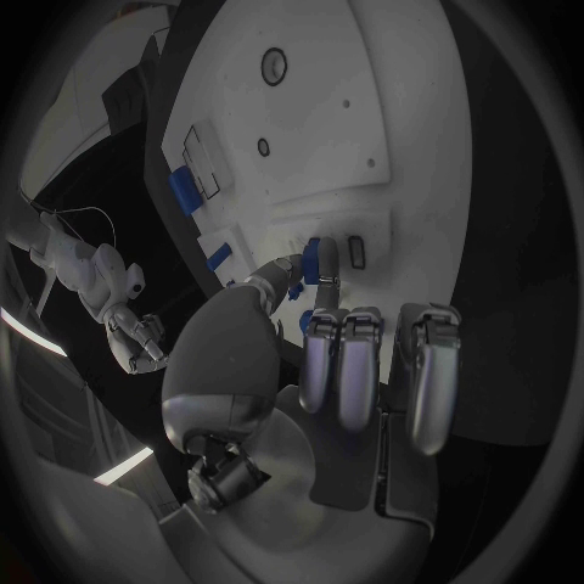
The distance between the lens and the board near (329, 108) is 7.2cm.
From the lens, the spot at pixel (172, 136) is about 17.9cm away.
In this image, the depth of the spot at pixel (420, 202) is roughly 7.9cm.
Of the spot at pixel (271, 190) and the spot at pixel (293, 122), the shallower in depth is the spot at pixel (293, 122).
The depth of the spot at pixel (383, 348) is 17.6cm.
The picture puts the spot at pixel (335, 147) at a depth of 8.5cm.
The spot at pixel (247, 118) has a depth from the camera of 10.3cm.
